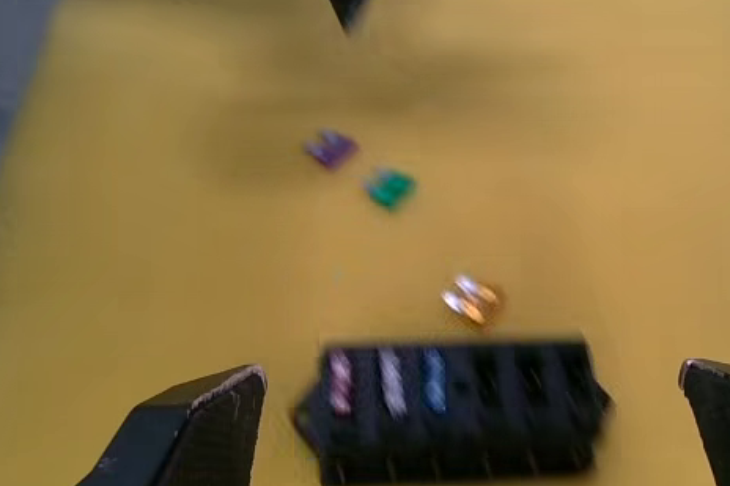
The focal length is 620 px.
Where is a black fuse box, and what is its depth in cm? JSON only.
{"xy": [519, 411], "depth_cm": 18.8}
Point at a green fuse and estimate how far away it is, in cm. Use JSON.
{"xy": [390, 186], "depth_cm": 26.1}
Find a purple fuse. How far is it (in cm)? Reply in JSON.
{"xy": [334, 147], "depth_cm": 27.0}
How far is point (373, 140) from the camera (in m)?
0.273
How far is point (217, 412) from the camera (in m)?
0.082
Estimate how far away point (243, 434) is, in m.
0.094
